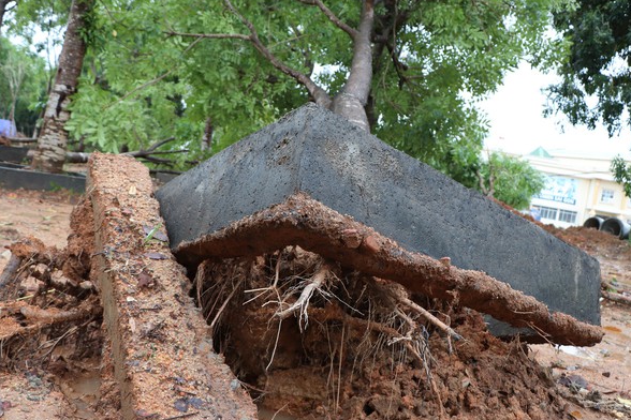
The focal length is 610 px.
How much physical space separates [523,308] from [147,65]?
22.6 feet

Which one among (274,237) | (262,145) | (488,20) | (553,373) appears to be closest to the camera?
(274,237)

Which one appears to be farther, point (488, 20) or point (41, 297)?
point (488, 20)

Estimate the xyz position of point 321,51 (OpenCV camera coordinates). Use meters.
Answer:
(0.09, -2.38, 9.14)

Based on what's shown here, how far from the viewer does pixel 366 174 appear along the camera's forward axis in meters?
2.24

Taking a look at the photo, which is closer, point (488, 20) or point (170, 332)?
point (170, 332)

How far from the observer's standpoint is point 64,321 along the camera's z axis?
283 cm

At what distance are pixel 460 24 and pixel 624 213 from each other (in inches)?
1705

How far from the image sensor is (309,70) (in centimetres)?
934

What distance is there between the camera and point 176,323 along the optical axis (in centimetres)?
223

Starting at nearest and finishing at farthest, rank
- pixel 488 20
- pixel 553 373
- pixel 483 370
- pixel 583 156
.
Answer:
pixel 483 370 < pixel 553 373 < pixel 488 20 < pixel 583 156

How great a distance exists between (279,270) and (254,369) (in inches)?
18.4

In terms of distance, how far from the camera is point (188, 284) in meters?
2.46

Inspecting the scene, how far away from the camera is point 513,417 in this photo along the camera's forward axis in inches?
104

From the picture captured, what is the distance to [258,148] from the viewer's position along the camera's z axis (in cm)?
239

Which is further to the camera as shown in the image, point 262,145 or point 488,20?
point 488,20

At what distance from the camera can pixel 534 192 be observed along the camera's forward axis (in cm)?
3028

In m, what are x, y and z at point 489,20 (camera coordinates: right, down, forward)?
(2.32, -2.52, 8.07)

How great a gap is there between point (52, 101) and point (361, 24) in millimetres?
4850

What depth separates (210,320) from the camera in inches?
104

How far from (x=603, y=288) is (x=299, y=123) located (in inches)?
269

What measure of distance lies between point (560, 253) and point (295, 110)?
153 cm

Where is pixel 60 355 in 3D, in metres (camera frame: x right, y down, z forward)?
(-1.17, 0.67, 2.80)
